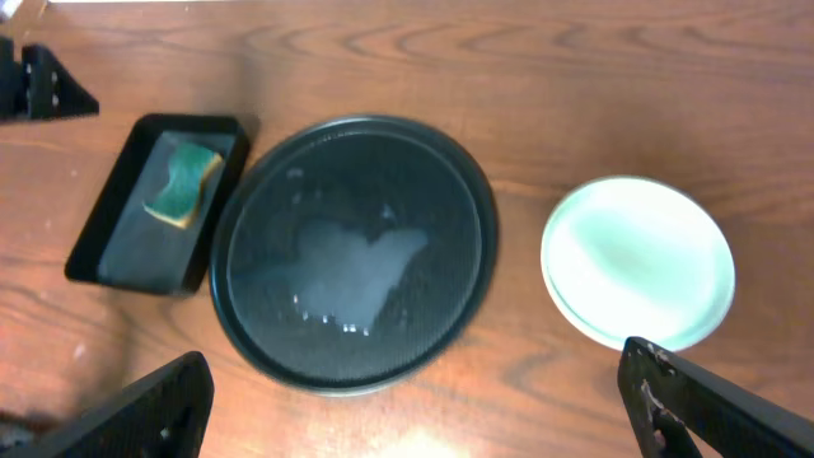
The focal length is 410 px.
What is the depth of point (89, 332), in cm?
55.3
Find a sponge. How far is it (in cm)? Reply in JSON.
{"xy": [196, 160], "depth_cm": 59.4}
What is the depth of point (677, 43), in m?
0.550
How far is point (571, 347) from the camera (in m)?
0.432
